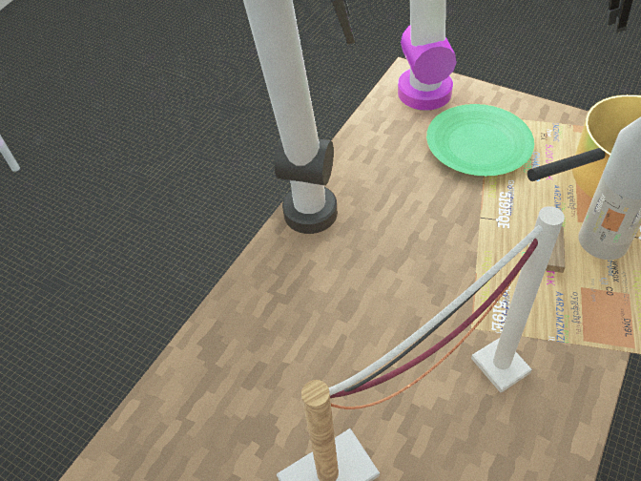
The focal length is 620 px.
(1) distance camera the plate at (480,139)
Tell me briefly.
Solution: Approximately 1.27 metres.
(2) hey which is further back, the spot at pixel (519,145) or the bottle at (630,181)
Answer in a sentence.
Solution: The farther one is the spot at pixel (519,145).
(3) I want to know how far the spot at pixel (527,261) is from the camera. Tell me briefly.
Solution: Depth: 0.74 metres.
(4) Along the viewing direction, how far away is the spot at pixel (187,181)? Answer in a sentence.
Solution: The depth is 2.25 metres.
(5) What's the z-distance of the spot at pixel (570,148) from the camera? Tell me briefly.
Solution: Estimated at 1.25 metres.
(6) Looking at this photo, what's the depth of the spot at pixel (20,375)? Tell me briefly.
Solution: About 1.80 metres.
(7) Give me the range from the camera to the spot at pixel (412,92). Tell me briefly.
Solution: About 1.34 metres.
